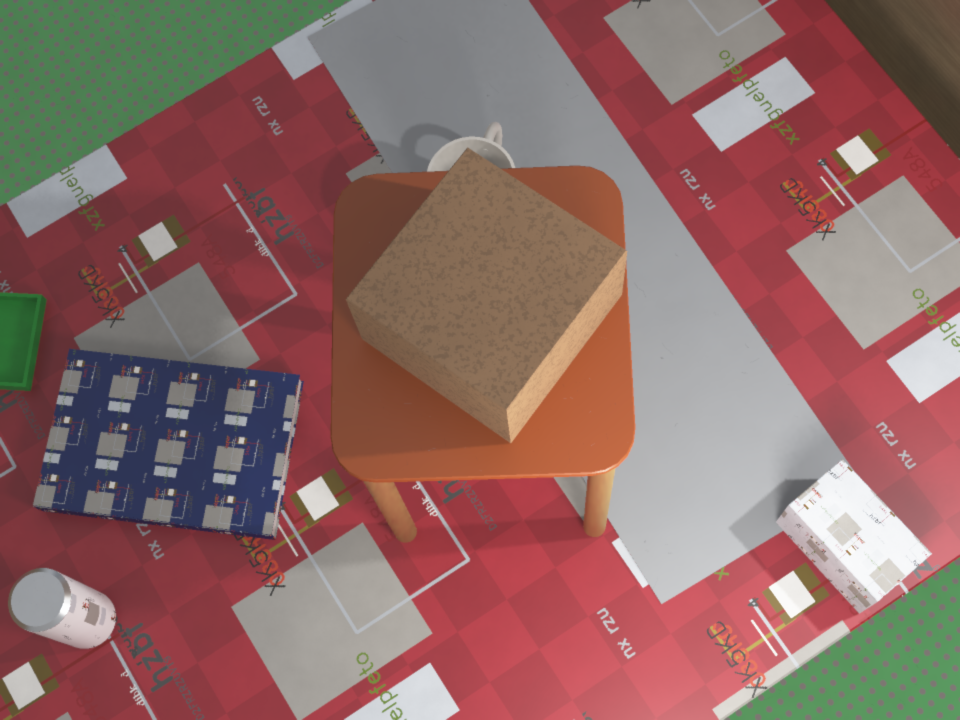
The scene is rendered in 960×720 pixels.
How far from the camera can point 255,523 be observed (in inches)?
51.01

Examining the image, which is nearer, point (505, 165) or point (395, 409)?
point (395, 409)

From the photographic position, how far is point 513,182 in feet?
3.18

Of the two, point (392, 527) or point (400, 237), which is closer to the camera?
point (400, 237)

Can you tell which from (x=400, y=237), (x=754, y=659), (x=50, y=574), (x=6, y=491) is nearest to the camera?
(x=400, y=237)

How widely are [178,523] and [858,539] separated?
608 mm

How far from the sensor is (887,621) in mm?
2142

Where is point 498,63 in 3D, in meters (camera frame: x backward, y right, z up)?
(-1.450, 0.019, 0.305)

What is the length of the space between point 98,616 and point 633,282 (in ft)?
1.92

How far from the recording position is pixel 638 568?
1.29m

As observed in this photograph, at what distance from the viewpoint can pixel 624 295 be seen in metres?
1.03

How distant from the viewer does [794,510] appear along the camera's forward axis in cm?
121.5

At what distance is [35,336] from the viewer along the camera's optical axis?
4.508ft

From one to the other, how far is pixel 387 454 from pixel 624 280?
8.47 inches

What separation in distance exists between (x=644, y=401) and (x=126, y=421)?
489 millimetres

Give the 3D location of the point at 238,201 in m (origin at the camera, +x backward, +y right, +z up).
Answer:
(-1.420, -0.243, 0.159)

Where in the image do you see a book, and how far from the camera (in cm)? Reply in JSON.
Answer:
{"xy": [170, 444], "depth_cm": 132.3}

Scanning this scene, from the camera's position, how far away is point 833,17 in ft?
4.75
